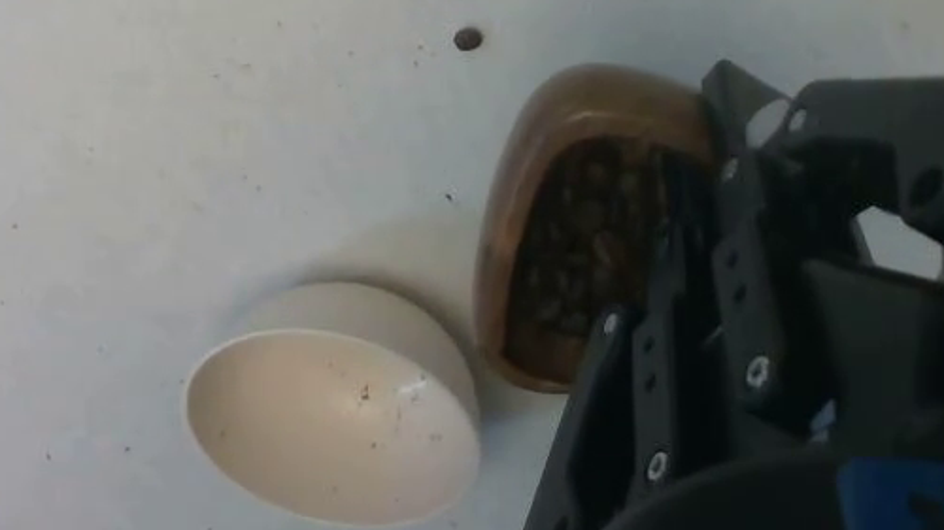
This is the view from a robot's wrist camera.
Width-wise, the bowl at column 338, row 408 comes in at 11.5 cm.
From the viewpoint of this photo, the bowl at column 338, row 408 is 51.3 cm away.
